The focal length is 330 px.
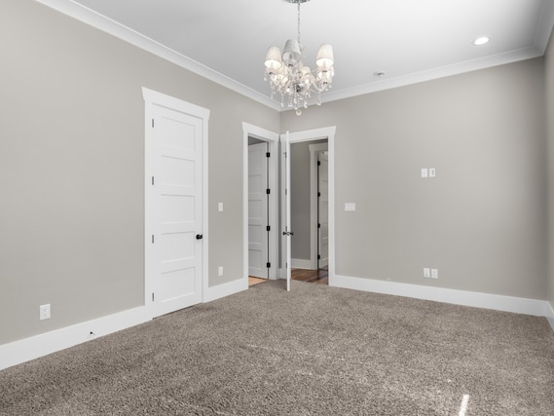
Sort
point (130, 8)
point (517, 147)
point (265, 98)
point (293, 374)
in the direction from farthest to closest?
point (265, 98) > point (517, 147) > point (130, 8) > point (293, 374)

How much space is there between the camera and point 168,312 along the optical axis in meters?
3.71

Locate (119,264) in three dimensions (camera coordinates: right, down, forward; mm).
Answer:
(-1547, 554, 3221)

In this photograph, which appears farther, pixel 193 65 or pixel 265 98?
pixel 265 98

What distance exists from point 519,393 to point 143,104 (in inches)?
156

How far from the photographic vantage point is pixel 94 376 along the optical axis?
91.1 inches

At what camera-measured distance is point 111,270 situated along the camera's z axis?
316 centimetres

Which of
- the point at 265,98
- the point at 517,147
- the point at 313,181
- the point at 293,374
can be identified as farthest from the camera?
the point at 313,181

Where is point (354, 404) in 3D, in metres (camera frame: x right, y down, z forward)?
(0.46, 1.17, 1.94)

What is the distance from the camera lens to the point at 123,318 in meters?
3.24

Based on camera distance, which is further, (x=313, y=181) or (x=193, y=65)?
(x=313, y=181)

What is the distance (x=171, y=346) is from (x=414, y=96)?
4.14 metres

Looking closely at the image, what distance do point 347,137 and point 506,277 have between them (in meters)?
2.71

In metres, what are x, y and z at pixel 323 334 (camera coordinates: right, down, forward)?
(0.44, 1.19, 3.06)

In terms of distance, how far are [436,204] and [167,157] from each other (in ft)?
11.1

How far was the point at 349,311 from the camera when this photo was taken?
377 cm

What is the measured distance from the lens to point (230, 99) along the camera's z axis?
4.60 meters

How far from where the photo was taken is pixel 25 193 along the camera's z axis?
258 cm

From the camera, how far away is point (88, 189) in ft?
9.79

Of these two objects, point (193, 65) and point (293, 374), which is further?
point (193, 65)

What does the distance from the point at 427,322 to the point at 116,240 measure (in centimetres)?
325

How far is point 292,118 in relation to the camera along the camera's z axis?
5494mm

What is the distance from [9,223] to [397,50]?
4.05 meters
